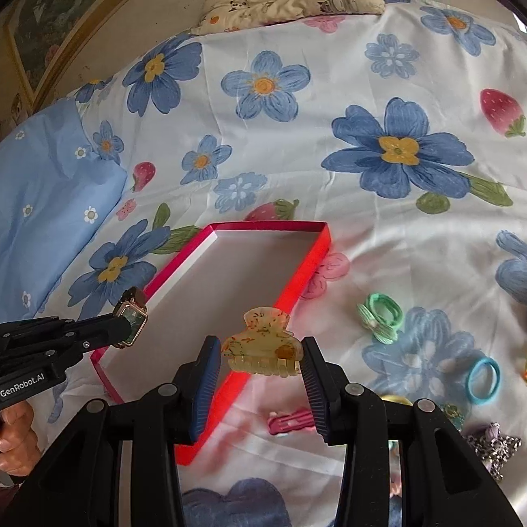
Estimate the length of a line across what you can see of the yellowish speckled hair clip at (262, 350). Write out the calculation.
Actual size ≈ 4.0 cm
Opposite edges: (260, 374), (266, 306)
Size in pixels = √((266 − 260)² + (374 − 306)²) = 68 px
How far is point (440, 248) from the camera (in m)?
0.218
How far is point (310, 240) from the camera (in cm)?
29.9
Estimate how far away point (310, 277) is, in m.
0.259
